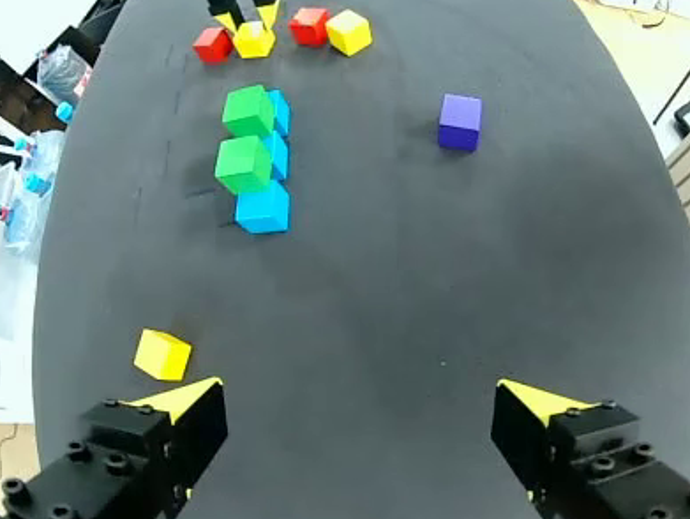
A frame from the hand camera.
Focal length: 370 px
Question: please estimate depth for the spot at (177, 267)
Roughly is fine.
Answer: around 30 centimetres

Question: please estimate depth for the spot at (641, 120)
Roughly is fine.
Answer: around 24 centimetres

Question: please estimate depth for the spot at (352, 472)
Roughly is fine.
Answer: around 23 centimetres

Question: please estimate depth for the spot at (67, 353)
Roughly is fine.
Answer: around 30 centimetres

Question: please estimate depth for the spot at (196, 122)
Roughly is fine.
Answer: around 34 centimetres

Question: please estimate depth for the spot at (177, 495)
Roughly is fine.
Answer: around 7 centimetres

